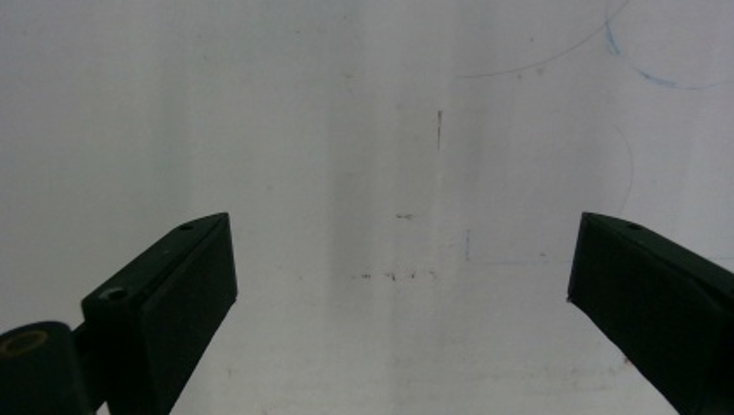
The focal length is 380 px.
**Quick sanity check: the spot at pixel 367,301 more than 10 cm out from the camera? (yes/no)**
Yes.

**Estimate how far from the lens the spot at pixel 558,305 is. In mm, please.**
Approximately 169 mm.

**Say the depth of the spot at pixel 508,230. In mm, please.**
Approximately 164 mm.

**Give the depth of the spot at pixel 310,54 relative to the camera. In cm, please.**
Approximately 15.3 cm.

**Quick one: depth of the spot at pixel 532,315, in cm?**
Approximately 17.1 cm.

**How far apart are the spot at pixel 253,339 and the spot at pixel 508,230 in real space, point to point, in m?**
Approximately 0.128 m.

